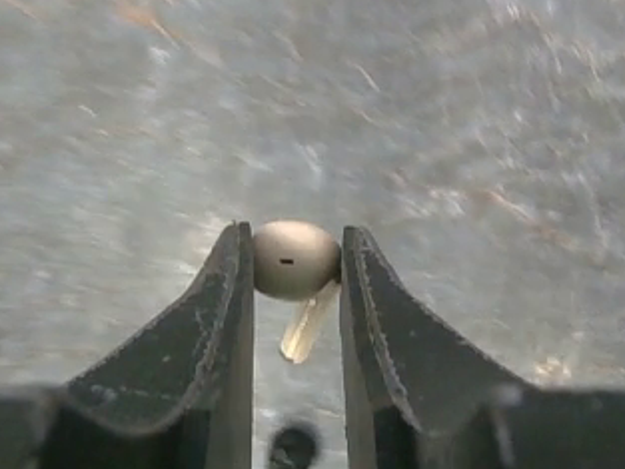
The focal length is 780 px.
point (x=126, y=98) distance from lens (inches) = 12.7
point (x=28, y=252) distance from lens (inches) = 12.9
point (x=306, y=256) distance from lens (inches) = 5.9
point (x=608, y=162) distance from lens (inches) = 11.4
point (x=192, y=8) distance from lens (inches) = 12.6
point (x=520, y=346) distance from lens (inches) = 11.6
